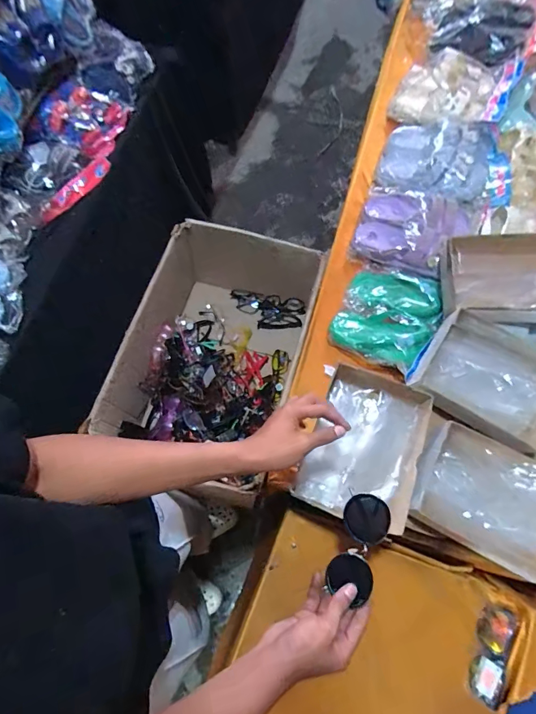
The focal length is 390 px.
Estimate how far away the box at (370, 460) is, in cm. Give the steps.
Opposite edges: (386, 378), (340, 518)
True span ≈ 24.4 cm
Apparent span = √((386 - 340)² + (518 - 378)²) = 147 px
Depth = focal length · true span / apparent span = 390 · 24.4 / 147 = 64.7 cm
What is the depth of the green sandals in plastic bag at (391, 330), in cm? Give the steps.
Opposite edges: (407, 274), (367, 361)
True span ≈ 19.6 cm
Apparent span = √((407 - 367)² + (361 - 274)²) = 96 px
Depth = focal length · true span / apparent span = 390 · 19.6 / 96 = 79.6 cm
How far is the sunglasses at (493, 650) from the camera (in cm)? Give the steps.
Opposite edges: (504, 605), (487, 707)
True span ≈ 16.8 cm
Apparent span = √((504 - 487)² + (707 - 605)²) = 103 px
Depth = focal length · true span / apparent span = 390 · 16.8 / 103 = 63.6 cm
